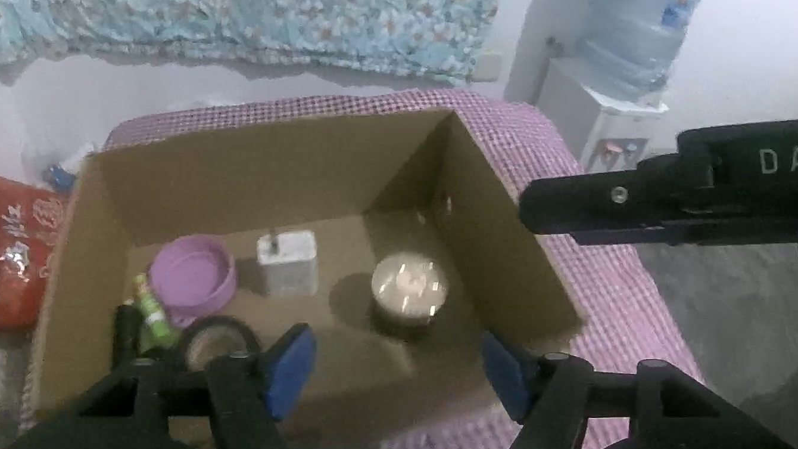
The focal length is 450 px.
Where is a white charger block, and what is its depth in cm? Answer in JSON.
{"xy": [287, 264], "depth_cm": 31.5}
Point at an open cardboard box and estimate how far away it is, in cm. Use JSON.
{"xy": [100, 219], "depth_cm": 28.5}
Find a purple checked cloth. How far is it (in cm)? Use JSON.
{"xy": [606, 290], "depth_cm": 39.4}
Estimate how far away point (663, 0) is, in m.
0.750
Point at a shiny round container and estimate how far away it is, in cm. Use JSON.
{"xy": [409, 293], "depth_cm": 31.6}
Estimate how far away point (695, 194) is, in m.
0.107
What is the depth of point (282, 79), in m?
0.956
